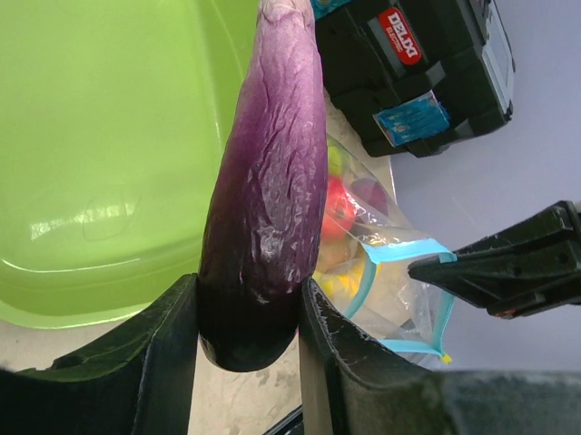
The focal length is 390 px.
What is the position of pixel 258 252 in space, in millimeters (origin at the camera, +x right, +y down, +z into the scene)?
(-11, 11, 125)

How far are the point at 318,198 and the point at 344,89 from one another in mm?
472

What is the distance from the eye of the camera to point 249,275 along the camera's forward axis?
124 millimetres

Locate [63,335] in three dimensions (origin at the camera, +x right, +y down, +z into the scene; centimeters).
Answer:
(-17.4, 9.0, 28.7)

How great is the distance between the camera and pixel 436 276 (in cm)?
35.0

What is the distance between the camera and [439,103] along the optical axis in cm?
52.5

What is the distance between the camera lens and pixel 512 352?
70.4 centimetres

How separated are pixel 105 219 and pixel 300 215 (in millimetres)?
245

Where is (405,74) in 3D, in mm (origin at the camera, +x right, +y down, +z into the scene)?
(146, -183, 508)

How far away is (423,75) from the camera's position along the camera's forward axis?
19.46 inches

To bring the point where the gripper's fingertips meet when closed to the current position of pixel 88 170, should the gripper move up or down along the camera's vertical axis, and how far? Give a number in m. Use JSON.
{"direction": "up", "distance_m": 0.063}

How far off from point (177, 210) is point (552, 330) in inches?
25.23

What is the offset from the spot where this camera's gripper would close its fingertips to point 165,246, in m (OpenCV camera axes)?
(-0.102, 0.002, 0.214)

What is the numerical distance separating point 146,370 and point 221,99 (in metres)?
0.388

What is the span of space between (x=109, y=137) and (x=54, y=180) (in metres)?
0.062

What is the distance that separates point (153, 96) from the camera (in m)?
0.367

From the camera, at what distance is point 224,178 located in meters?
0.132

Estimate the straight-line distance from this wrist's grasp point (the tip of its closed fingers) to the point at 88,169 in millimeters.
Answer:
233

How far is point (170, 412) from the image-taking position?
0.088 metres

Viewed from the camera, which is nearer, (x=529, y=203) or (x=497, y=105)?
(x=497, y=105)

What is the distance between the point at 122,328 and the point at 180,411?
0.093 ft

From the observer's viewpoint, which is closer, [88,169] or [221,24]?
[88,169]

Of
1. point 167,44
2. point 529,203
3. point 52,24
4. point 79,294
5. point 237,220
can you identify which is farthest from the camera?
point 529,203

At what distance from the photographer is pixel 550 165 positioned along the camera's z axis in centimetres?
62.9

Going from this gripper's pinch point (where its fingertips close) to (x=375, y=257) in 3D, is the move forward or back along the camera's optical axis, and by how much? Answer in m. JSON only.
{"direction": "forward", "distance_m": 0.132}

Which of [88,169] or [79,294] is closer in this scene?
[79,294]

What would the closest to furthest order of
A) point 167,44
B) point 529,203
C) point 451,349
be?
point 167,44 → point 529,203 → point 451,349
